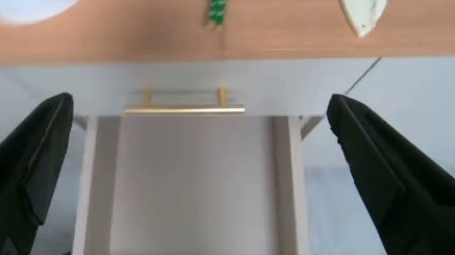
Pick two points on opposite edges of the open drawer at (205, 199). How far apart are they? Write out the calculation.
Actual size ≈ 32.7 cm
Edge pixels: (80, 198), (304, 201)
Apparent size = √((304 - 80)² + (201 - 198)²) = 224 px
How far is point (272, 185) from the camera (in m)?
0.617
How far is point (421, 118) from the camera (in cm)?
47.1
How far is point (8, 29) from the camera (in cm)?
32.4
